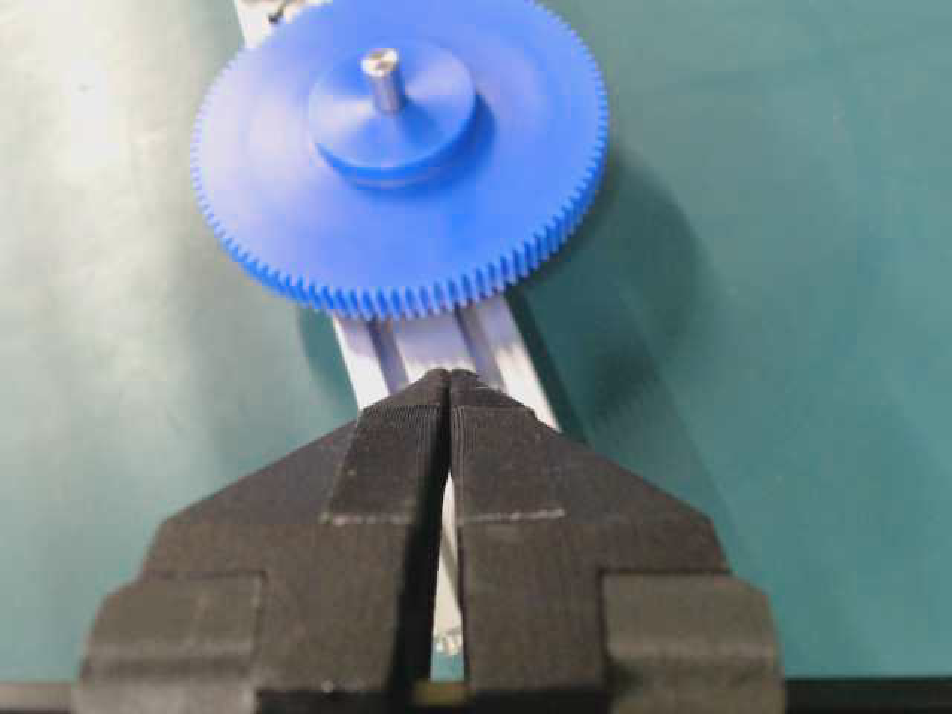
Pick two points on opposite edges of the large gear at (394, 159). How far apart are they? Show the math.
Real size ≈ 14.5 cm
Edges: (192, 159), (604, 159)
Size in pixels = 604 − 192 = 412 px
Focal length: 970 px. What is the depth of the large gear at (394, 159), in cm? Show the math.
Distance = focal length × real size / size in pixels = 970 × 14.5 / 412 = 34.1 cm
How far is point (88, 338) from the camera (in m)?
0.378
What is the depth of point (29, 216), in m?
0.414
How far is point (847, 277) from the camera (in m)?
0.344
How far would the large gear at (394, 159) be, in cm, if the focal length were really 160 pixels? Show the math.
Distance = focal length × real size / size in pixels = 160 × 14.5 / 412 = 5.6 cm
